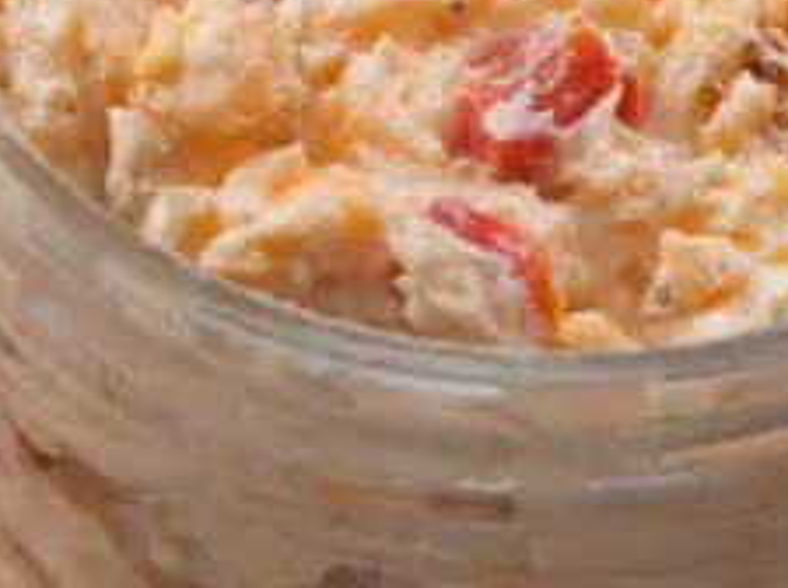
If I'm looking through this camera, how far away is the glass jar rim, in centimetres? Round it. Number only. Answer: 27
how long the diced red pepper piece at column 537, row 96 in real life
Give it in centimetres. Round it. Number only. Answer: 1
